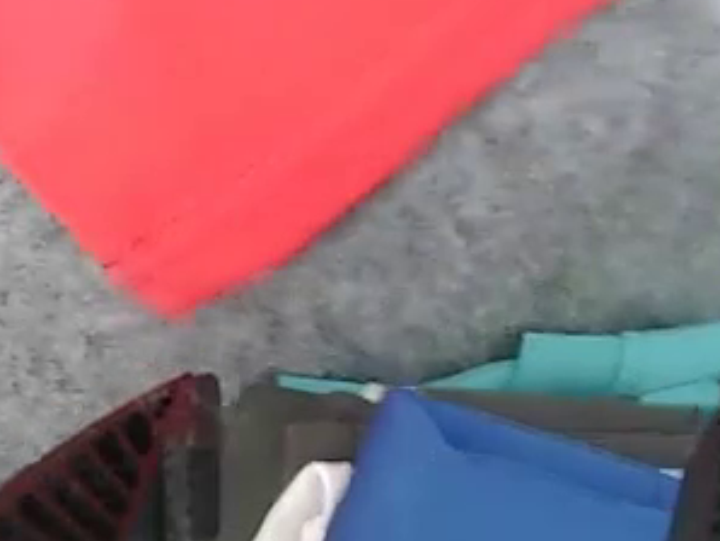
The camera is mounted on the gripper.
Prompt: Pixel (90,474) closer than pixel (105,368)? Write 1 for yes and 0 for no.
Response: 1

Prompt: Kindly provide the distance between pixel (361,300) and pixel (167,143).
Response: Approximately 5.2 cm.

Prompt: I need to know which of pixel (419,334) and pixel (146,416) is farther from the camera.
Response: Pixel (419,334).

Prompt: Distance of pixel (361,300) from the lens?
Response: Approximately 22.6 cm.

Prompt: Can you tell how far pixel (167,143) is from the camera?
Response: Approximately 20.4 cm.

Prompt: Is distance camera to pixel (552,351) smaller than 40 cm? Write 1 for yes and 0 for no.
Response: 1

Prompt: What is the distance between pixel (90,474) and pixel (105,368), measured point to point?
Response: Approximately 11.8 cm.

